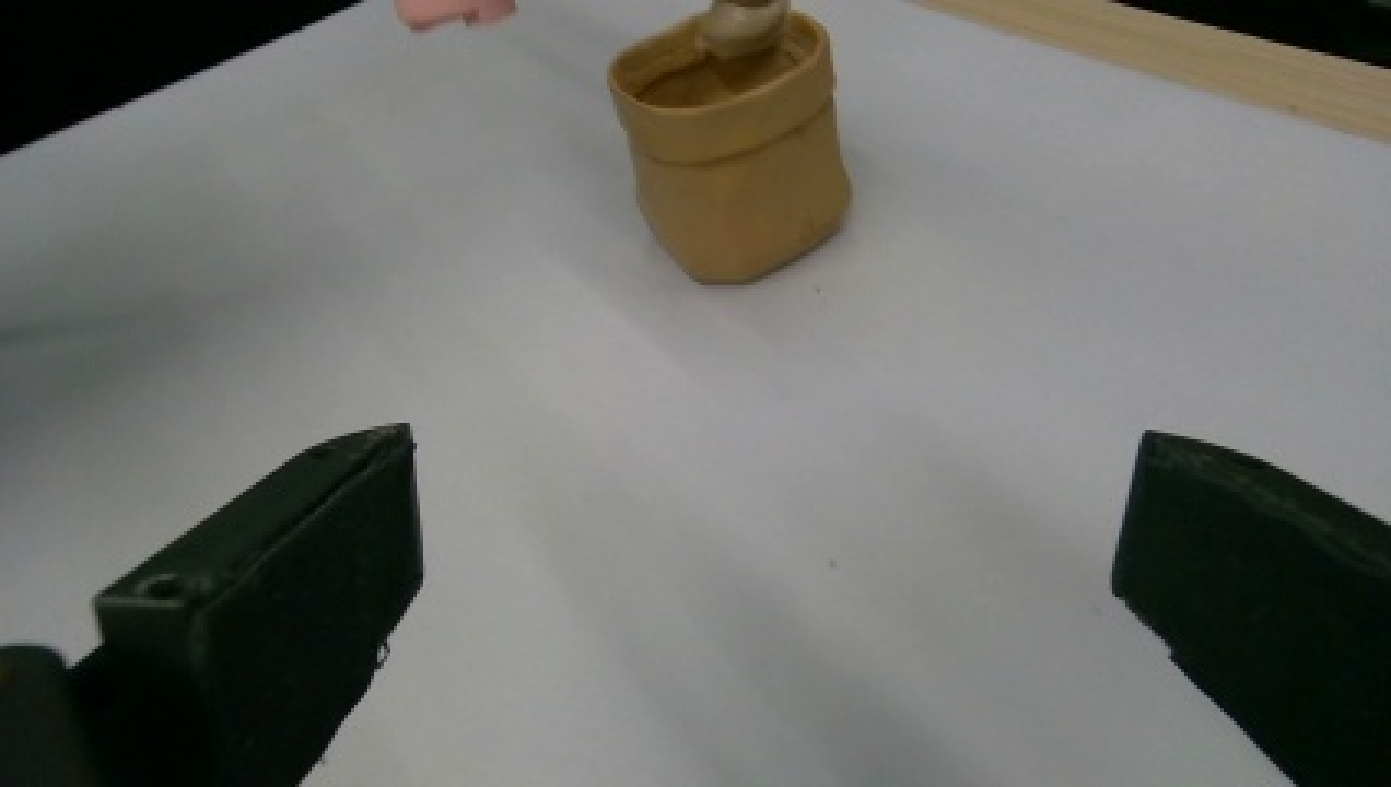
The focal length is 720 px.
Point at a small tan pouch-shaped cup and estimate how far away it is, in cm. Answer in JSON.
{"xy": [726, 122], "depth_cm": 22.6}
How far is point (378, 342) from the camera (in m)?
0.296
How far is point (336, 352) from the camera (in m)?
0.297
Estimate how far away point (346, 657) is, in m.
0.072
